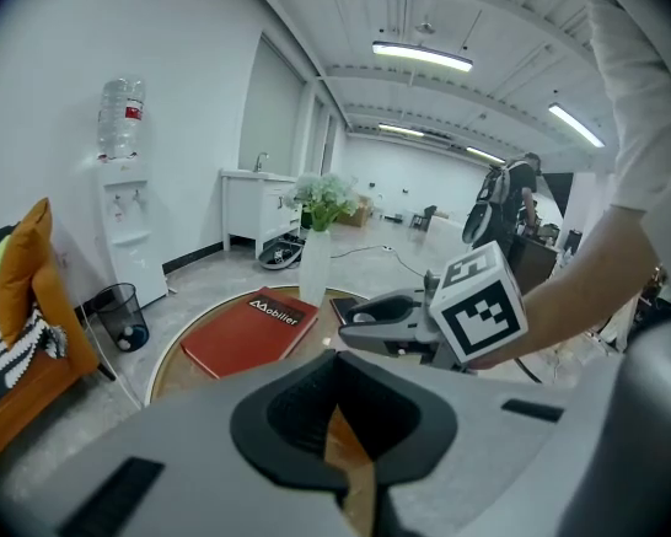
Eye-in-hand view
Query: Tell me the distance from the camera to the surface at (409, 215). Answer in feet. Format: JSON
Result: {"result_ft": 19}
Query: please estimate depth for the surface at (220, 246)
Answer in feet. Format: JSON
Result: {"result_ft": 6}
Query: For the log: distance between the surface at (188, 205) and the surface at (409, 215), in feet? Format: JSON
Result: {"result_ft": 19}
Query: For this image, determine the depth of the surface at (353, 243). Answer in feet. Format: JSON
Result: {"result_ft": 9}
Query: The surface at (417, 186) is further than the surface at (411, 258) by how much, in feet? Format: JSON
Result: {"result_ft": 9}
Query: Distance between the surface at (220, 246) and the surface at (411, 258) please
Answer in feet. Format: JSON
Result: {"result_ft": 8}
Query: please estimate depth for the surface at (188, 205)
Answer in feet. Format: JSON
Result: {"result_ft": 4}
